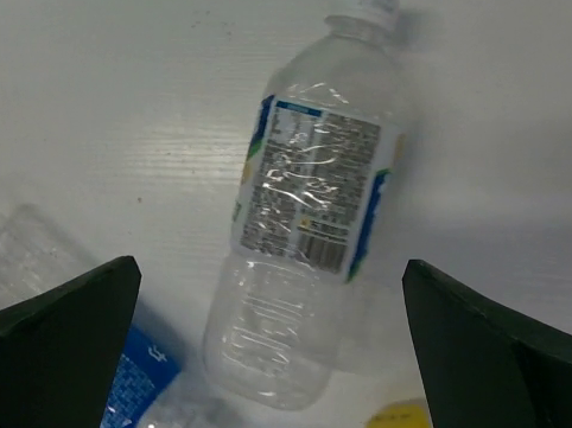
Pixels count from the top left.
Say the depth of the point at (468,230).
24.4 cm
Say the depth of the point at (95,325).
11.9 cm
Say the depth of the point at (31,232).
31.4 cm
